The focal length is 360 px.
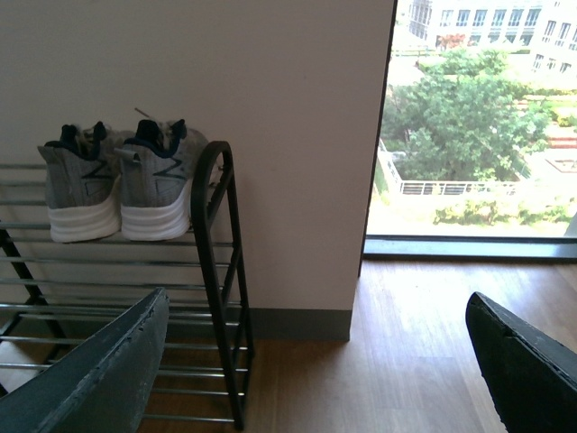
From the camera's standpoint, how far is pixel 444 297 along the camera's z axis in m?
1.057

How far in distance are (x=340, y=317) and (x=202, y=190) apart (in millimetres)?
556

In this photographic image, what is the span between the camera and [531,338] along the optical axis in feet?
0.254

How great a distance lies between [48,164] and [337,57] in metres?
0.406

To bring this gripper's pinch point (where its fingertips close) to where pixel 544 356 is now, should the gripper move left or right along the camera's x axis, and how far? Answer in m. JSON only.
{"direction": "right", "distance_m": 0.044}

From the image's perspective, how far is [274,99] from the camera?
21.95 inches

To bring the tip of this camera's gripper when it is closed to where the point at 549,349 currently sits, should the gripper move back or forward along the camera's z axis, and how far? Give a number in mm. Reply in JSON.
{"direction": "back", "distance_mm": 26}

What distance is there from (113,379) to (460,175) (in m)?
1.177

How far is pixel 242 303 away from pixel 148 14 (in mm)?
560

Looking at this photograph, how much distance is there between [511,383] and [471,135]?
1078 millimetres

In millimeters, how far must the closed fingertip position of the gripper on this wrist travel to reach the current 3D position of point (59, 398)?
62

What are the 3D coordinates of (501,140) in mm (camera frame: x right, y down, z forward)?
(609, -230, 1018)

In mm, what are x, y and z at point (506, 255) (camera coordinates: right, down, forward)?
(720, 115, 1179)

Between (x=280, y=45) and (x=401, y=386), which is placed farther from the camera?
(x=401, y=386)

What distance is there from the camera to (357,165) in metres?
0.625

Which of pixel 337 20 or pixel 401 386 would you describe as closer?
pixel 337 20

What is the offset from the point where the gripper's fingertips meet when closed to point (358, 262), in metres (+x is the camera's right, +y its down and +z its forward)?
(0.140, 0.067, 0.664)

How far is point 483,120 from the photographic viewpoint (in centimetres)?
98.2

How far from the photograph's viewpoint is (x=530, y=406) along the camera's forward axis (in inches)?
2.99

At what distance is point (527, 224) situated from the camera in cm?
119.3

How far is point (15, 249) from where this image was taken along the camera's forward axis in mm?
711

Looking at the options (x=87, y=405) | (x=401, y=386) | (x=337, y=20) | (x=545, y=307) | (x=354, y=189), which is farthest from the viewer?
(x=545, y=307)

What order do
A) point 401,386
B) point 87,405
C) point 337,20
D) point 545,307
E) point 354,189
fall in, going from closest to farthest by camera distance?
1. point 87,405
2. point 337,20
3. point 354,189
4. point 401,386
5. point 545,307

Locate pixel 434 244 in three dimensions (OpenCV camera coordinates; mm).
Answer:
(496, 82, 1222)

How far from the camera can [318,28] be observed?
0.502m

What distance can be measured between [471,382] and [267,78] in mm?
801
